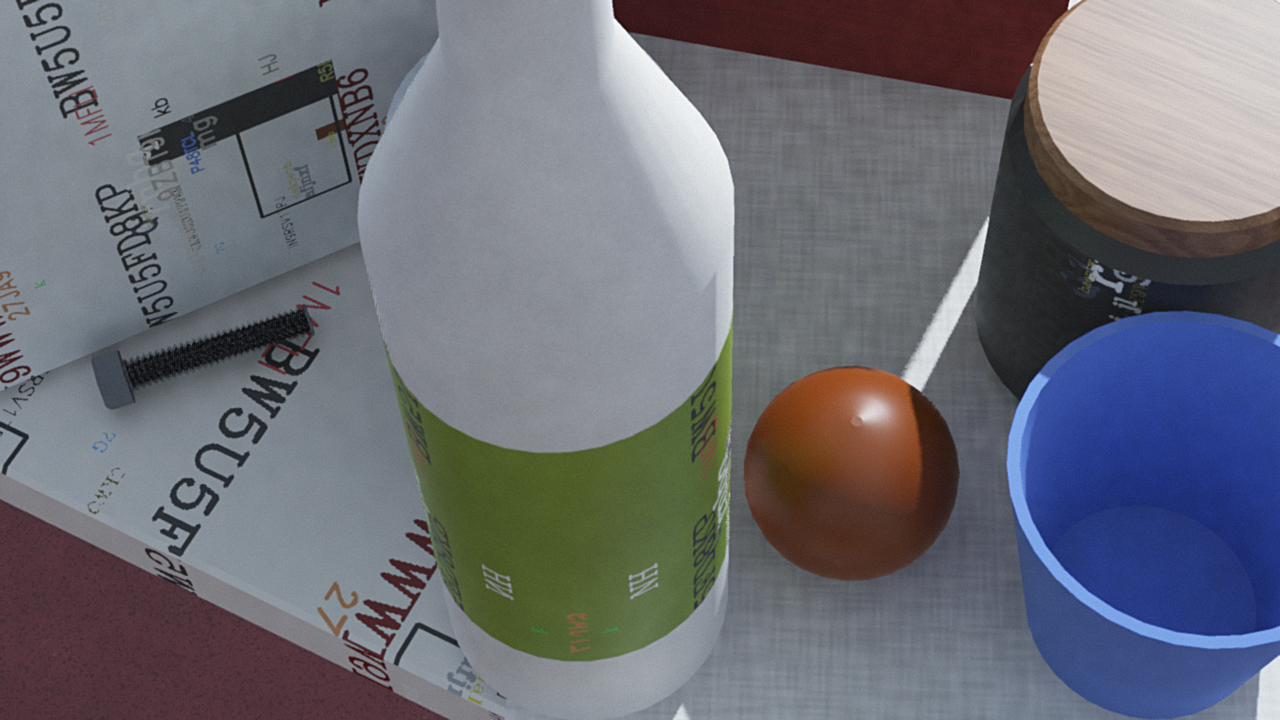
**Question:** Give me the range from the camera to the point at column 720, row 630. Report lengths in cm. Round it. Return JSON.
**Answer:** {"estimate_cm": 62}

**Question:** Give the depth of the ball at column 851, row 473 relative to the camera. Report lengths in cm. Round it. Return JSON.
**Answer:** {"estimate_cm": 58}

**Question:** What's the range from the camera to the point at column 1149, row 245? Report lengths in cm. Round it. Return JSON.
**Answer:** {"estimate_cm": 56}

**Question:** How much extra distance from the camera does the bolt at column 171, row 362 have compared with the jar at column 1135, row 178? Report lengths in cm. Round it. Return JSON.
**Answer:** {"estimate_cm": 10}

